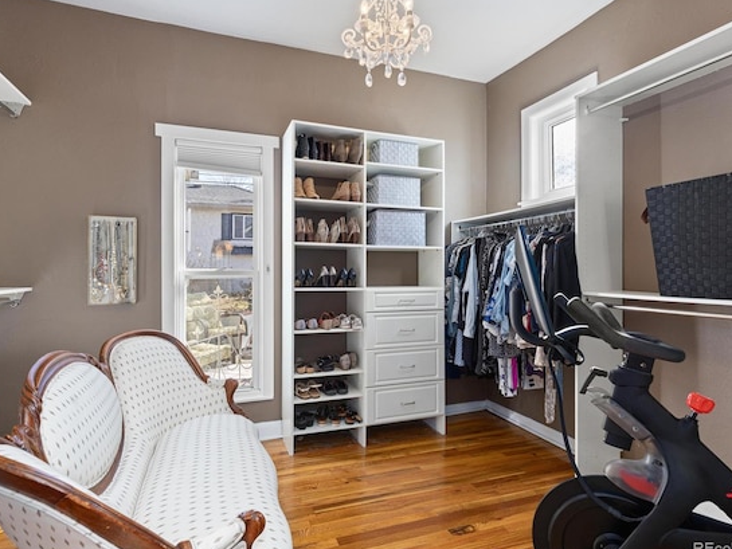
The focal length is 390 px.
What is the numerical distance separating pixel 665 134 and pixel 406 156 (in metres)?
1.53

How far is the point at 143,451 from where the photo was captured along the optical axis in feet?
5.25

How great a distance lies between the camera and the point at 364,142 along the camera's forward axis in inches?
108

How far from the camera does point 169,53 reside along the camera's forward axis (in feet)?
8.49

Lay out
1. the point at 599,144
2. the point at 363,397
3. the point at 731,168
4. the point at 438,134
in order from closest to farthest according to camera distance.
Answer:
the point at 731,168
the point at 599,144
the point at 363,397
the point at 438,134

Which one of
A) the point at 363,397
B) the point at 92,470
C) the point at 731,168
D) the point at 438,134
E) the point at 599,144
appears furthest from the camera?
the point at 438,134

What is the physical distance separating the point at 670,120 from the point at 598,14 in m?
1.00

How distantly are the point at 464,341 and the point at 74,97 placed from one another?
120 inches

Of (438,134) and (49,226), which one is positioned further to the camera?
(438,134)

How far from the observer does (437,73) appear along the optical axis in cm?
334

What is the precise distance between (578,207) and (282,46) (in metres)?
2.33

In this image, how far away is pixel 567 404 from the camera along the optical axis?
274 centimetres

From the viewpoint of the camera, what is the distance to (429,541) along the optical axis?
1.77m

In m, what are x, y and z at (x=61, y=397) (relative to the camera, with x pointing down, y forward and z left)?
(0.39, 1.19, 0.96)

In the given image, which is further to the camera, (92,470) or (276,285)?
(276,285)

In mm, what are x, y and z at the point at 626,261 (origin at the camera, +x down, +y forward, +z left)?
(-77, 2312, -1496)

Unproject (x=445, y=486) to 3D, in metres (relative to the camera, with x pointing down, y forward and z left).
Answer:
(1.20, 2.23, -0.44)

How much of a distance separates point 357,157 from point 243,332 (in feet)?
4.98

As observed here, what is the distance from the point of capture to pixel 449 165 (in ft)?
11.3

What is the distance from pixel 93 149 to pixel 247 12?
133 centimetres

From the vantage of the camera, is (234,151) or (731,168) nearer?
(731,168)

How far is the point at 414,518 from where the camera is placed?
1934 mm

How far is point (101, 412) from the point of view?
1.39 metres
